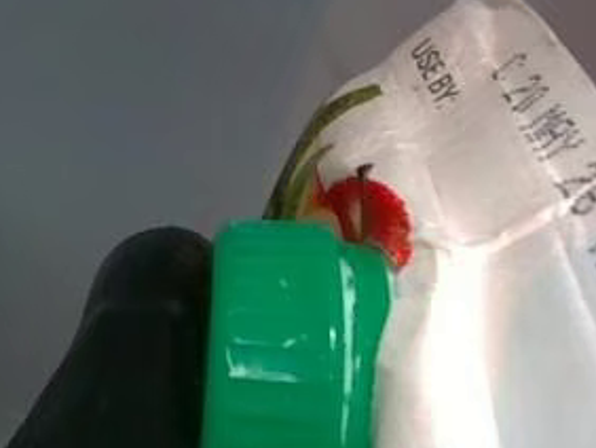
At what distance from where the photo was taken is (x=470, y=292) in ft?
0.22

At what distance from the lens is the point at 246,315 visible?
0.07 m

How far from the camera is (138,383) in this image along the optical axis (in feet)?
0.20

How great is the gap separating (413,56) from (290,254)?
0.03 meters

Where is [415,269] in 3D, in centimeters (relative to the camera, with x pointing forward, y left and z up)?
(6.9, -0.9, -0.4)

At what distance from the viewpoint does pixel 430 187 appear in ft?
0.24

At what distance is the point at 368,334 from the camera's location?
0.07 meters

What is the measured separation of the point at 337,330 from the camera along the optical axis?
66 mm

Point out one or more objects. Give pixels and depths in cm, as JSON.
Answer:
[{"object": "green screw cap", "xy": [292, 392], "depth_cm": 6.4}]

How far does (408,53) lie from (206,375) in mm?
40

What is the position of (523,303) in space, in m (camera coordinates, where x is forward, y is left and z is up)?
(0.065, -0.016, -0.006)

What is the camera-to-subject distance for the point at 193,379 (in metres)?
0.07

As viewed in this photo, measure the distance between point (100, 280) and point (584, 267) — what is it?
39 millimetres

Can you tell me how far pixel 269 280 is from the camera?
68 mm
